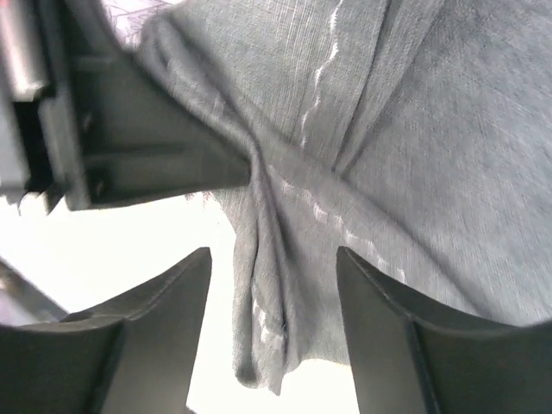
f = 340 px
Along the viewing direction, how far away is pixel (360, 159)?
Around 0.166 metres.

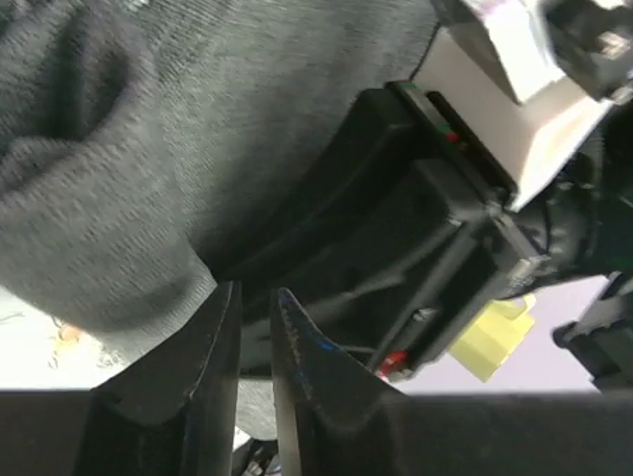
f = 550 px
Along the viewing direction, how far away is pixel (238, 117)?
Around 0.176 metres.

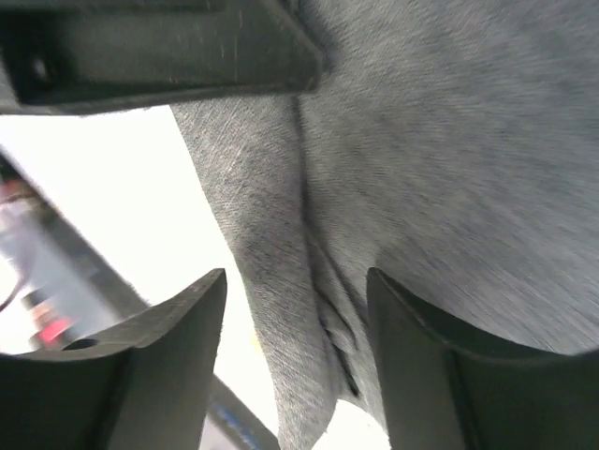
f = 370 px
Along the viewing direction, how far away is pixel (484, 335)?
Around 0.081 metres.

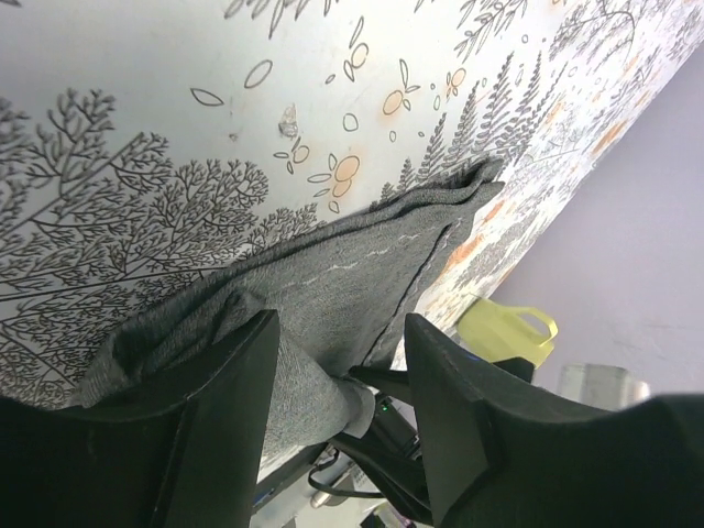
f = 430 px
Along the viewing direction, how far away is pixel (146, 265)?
Around 0.103 metres.

